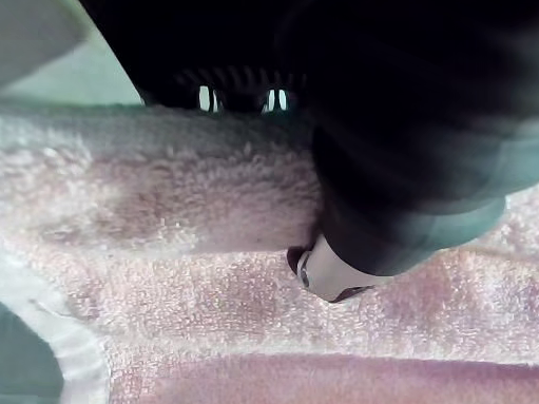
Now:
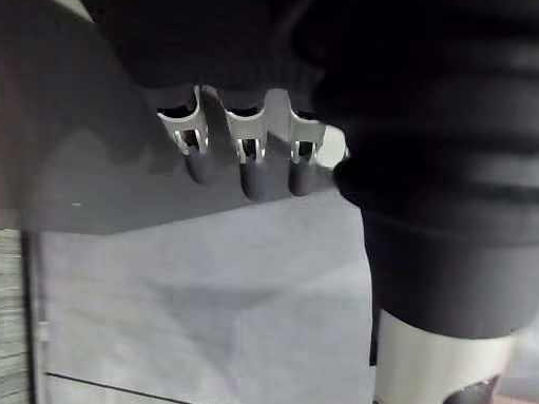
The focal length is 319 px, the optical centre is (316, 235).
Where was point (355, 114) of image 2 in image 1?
on the gripper
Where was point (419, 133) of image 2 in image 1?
on the gripper
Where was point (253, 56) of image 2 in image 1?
on the gripper
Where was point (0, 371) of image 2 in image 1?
out of view
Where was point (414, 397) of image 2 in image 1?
moved
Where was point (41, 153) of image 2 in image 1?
out of view
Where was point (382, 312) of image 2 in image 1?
on the gripper
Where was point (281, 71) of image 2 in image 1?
on the gripper
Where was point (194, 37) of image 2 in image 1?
on the gripper
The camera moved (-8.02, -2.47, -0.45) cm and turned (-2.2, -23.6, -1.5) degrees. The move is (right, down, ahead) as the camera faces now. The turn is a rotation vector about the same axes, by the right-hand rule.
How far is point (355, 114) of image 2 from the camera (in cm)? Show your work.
In image 1: it moves with the camera, so can't triangulate
Depth by eye: about 6.0 cm
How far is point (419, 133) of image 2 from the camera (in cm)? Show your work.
In image 1: it moves with the camera, so can't triangulate
Depth by eye: about 5.4 cm
